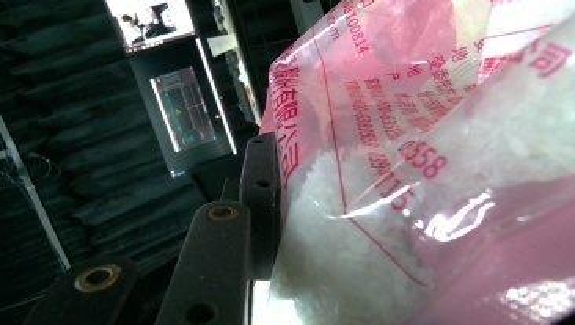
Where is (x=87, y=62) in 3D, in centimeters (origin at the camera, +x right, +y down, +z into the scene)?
(-123.2, -61.9, 207.0)

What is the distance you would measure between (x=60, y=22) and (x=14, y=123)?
0.690 meters

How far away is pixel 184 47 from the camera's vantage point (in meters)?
1.685

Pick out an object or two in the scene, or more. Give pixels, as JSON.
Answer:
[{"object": "bag", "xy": [439, 181]}]

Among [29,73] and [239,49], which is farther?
[29,73]

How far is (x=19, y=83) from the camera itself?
2066 millimetres

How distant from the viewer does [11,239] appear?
222.0 centimetres

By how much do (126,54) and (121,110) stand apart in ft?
1.853

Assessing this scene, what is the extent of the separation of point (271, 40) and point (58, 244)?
1920 mm

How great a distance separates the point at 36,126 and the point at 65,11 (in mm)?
726

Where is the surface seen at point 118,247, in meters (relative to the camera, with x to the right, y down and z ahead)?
(-1.146, 0.576, 2.287)

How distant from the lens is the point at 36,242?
224.2 centimetres

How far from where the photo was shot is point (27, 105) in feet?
6.852

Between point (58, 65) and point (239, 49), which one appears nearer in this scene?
point (239, 49)

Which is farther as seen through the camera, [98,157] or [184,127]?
[98,157]

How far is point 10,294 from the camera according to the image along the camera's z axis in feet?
7.487

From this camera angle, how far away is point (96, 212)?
2.233 m

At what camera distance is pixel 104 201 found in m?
2.225
